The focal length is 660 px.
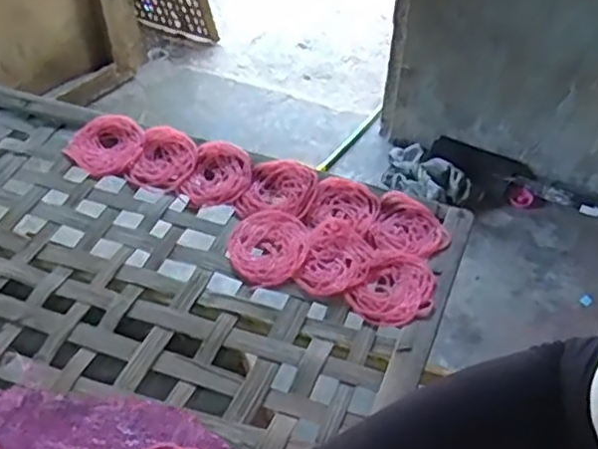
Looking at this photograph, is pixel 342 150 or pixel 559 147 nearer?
pixel 559 147

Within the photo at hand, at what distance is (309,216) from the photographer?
60.3 centimetres

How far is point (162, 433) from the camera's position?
466 mm

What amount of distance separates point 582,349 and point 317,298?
23.6cm

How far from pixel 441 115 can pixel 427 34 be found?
8.66 inches

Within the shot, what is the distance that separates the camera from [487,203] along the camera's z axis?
68.26 inches

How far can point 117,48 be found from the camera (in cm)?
203.0

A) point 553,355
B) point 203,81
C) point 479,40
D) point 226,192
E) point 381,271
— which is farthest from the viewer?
point 203,81

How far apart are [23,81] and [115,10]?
0.339 meters

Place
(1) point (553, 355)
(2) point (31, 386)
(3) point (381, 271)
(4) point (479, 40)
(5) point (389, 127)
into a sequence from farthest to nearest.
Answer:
(5) point (389, 127) → (4) point (479, 40) → (3) point (381, 271) → (2) point (31, 386) → (1) point (553, 355)

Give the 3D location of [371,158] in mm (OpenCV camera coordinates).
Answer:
(208, -188, 1896)

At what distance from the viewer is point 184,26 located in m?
2.247

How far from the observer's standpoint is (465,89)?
1.704 m

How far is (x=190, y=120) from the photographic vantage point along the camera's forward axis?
2.008 m

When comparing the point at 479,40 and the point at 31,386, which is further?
the point at 479,40

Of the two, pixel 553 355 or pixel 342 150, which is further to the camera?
pixel 342 150

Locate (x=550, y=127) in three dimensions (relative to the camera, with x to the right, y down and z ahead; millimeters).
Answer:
(646, -247, 1699)

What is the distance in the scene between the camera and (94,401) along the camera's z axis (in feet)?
1.581

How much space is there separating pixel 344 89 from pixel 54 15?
2.897 ft

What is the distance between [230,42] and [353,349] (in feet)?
6.288

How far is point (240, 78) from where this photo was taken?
84.57 inches

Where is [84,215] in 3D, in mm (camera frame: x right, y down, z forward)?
(-195, -8, 601)

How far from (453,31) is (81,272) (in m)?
1.299
